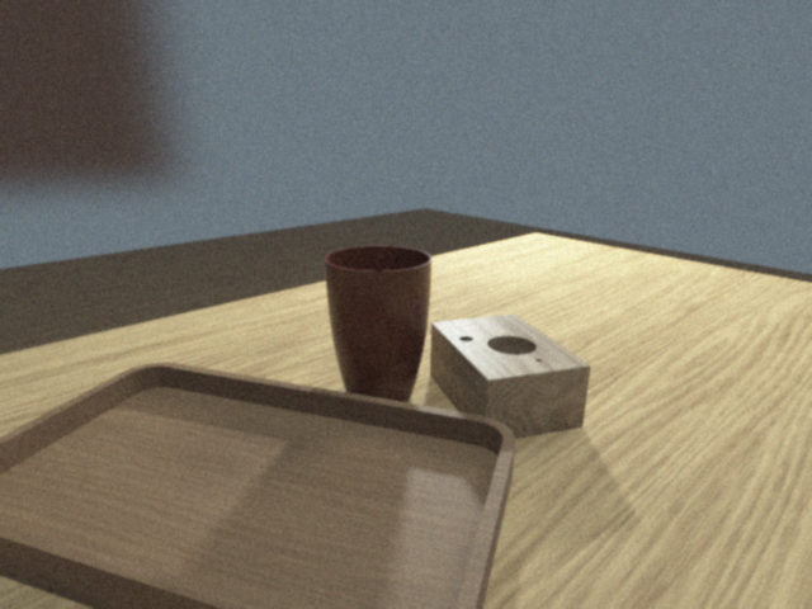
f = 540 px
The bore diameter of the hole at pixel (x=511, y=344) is 32 mm.
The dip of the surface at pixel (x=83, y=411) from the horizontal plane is 90°.
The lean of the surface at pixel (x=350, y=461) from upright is 90°.
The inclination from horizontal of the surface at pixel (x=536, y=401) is 90°.
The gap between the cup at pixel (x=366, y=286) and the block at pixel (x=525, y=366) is 12 mm.
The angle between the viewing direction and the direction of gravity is 71°.
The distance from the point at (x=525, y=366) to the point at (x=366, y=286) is 108 mm.
